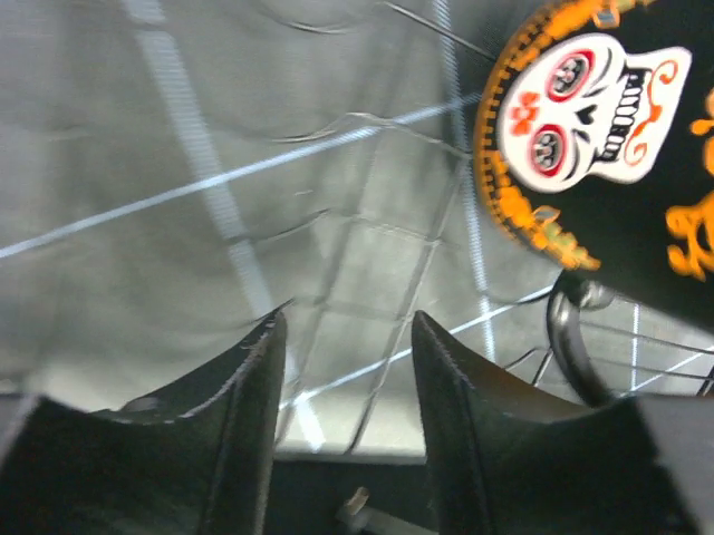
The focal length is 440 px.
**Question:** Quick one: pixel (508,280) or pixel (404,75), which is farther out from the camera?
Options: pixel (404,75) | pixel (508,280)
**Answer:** pixel (508,280)

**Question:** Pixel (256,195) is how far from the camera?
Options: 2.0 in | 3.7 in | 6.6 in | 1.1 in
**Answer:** 6.6 in

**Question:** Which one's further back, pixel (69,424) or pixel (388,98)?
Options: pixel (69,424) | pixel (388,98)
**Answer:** pixel (388,98)

